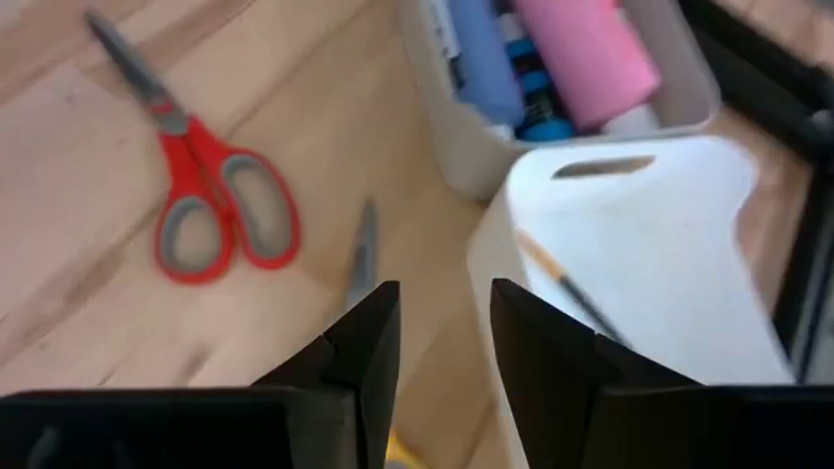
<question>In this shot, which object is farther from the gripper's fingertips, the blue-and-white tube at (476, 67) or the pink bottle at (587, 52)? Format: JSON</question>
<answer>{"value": "pink bottle"}</answer>
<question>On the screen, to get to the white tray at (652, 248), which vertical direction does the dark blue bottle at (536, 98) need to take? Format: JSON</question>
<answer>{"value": "down"}</answer>
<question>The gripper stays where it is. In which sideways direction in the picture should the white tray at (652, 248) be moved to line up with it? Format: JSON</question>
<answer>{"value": "left"}</answer>
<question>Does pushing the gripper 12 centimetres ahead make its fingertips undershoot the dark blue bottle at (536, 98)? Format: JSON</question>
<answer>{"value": true}</answer>
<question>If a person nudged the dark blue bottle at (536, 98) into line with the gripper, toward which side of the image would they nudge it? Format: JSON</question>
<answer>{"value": "left"}</answer>
